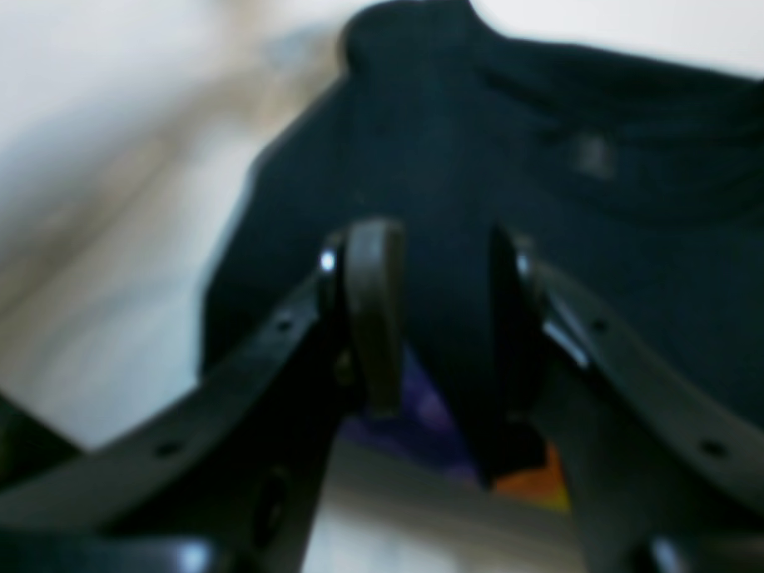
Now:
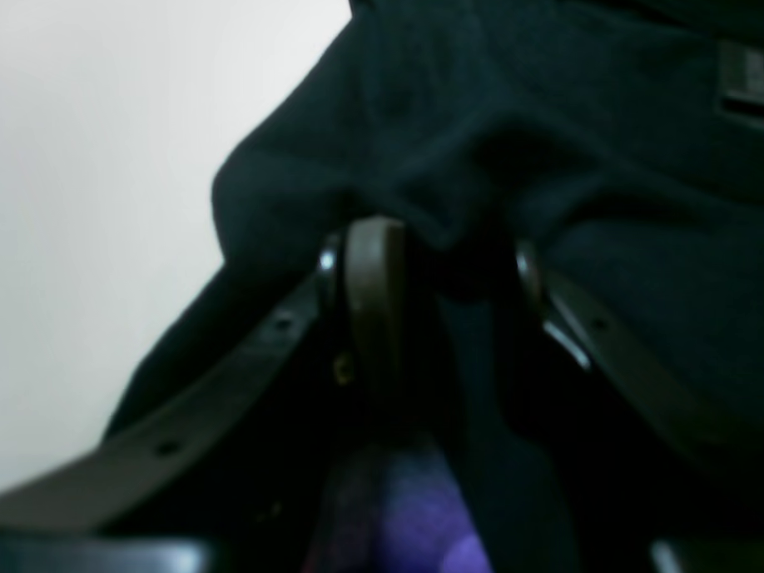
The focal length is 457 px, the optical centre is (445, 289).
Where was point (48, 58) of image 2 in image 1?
[75, 69]
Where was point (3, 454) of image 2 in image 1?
[86, 380]
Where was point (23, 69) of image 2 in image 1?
[50, 74]
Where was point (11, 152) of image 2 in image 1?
[51, 148]
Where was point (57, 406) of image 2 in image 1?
[129, 346]
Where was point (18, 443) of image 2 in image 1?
[98, 372]
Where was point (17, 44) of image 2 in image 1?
[39, 50]
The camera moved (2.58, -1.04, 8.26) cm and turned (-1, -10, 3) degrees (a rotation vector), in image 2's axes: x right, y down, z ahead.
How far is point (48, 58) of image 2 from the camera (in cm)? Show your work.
Match in image 1: (75, 69)
Lens distortion: small
With the camera's turn undone = (75, 69) rotated by (1, 10, -3) degrees = (180, 101)
Shift in x = 180 - 48 = 132 px
Pixels from centre = 180 - 445 = -265 px
Depth = (focal length * move right - pixels from centre * move ahead) / shift = (457 * 2.58 - (-265) * 8.26) / 132 = (1179.06 - (-2188.9)) / 132 = 3367.96 / 132 = 25.5 cm
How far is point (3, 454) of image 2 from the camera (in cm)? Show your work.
Match in image 1: (86, 380)
Lens distortion: small
With the camera's turn undone = (86, 380) rotated by (1, 10, -3) degrees = (206, 377)
Shift in x = 206 - 3 = 203 px
Pixels from centre = 206 - 445 = -239 px
Depth = (focal length * move right - pixels from centre * move ahead) / shift = (457 * 2.58 - (-239) * 8.26) / 203 = (1179.06 - (-1974.14)) / 203 = 3153.2 / 203 = 15.5 cm
